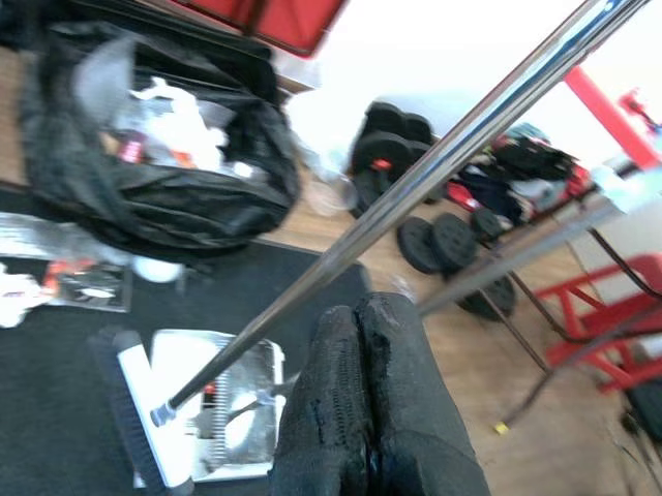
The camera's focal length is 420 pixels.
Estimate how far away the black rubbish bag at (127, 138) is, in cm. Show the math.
Actual size ≈ 45.1 cm
Edges: (22, 126), (292, 158)
Apparent size = √((292 − 22)² + (158 − 126)²) = 272 px
Distance from the camera = focal length × actual size / apparent size = 420 × 45.1 / 272 = 69.6 cm
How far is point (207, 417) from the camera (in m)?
0.718
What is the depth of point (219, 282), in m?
0.874
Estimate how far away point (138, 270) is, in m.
0.783
